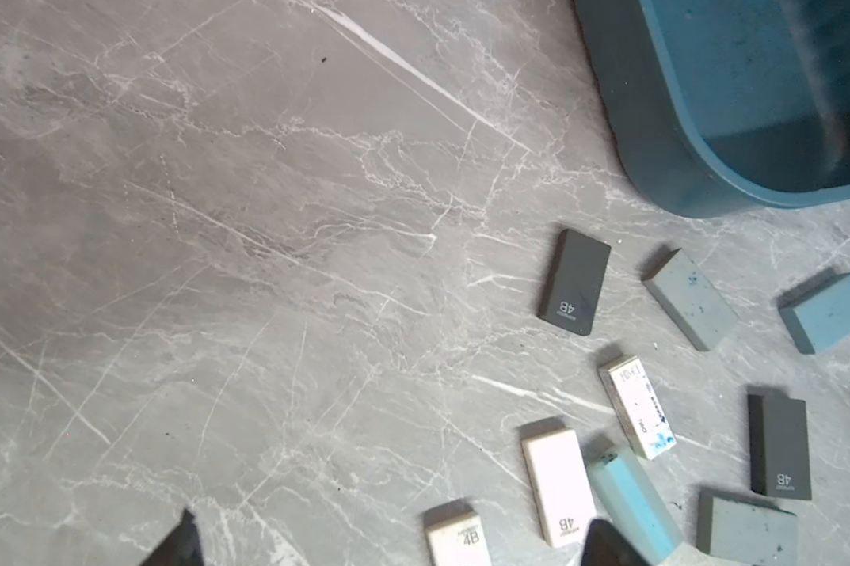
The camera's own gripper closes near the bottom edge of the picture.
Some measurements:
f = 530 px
What about the small white eraser located at (553, 453), within 10 cm of the jaw tips? Answer: Nope
Must the end effector translate rightward to align with the light blue eraser located at (828, 312)? Answer: Yep
How far from the camera would you say the light blue eraser located at (828, 312) is? Use centimeters. Answer: 27.7 cm
